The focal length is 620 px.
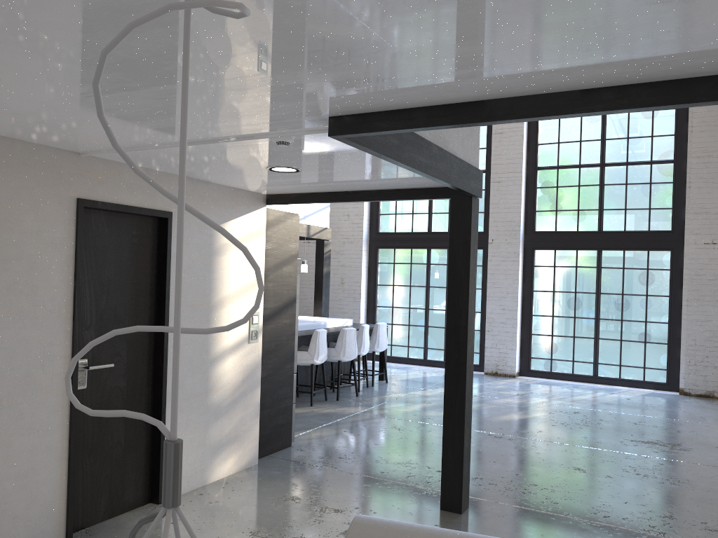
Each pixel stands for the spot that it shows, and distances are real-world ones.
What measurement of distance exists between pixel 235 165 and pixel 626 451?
15.3 feet

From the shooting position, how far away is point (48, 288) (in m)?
3.50

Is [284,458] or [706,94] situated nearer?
[706,94]

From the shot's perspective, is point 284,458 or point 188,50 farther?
point 284,458

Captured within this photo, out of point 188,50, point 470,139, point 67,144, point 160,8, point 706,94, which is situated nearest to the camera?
point 160,8

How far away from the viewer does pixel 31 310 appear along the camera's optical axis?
134 inches

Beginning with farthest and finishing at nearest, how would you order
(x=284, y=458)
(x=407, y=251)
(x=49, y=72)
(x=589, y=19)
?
(x=407, y=251)
(x=284, y=458)
(x=49, y=72)
(x=589, y=19)

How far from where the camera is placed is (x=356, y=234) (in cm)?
1206

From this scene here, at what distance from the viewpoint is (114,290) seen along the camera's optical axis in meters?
3.98

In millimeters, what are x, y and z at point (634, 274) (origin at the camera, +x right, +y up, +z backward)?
(4443, 70, -10011)

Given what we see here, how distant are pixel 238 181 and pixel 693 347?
25.5 ft

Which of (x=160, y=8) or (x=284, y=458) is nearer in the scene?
(x=160, y=8)

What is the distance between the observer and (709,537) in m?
4.02

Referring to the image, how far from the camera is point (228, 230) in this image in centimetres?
484

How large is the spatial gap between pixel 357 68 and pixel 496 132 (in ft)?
30.5

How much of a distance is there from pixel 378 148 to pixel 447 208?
8.74 metres

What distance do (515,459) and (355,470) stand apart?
152 cm

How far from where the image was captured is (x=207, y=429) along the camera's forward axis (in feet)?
15.4

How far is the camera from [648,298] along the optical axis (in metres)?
9.91

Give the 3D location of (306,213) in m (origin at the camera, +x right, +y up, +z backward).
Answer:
(-0.79, 0.99, -9.46)

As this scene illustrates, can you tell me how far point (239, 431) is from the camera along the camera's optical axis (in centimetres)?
504

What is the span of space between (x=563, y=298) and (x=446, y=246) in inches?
89.3

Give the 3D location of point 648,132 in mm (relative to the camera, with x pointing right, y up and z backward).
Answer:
(4640, 2348, -9950)
